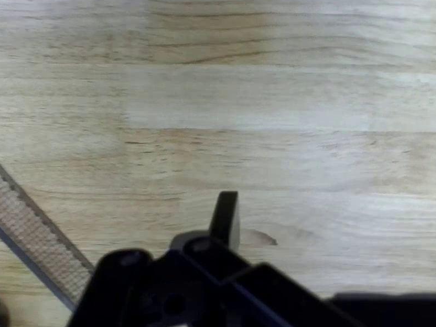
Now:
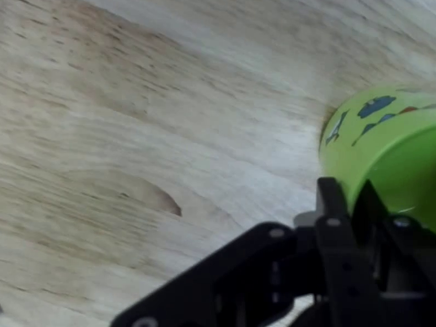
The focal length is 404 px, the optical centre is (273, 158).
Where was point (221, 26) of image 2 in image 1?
[260, 109]
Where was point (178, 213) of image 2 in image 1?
[274, 244]
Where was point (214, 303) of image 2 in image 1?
on the gripper
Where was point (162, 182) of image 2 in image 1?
[257, 226]
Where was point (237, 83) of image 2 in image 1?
[284, 141]
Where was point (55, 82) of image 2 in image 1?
[168, 185]
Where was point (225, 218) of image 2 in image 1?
[309, 235]
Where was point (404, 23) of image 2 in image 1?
[379, 60]
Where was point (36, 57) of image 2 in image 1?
[152, 173]
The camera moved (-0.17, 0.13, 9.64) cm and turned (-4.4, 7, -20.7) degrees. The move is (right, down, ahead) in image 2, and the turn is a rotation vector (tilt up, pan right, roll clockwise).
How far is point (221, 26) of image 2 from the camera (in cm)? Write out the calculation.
Match in image 1: (260, 109)
Lens distortion: small
Corrected for the turn = (260, 109) rotated by (4.4, -7, 20.7) degrees = (235, 67)
Disparity in y = 67 - 26 = 41 px
Pixels from centre = 67 - 158 = -91 px
Depth = (focal length × move down - pixels from centre × move ahead) / disparity = (404 × 0.13 - (-91) × 9.64) / 41 = (52.52 - (-877.24)) / 41 = 929.76 / 41 = 22.7 cm
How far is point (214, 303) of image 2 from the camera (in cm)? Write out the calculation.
Match in image 1: it moves with the camera, so can't triangulate
Depth by eye ≈ 9.3 cm
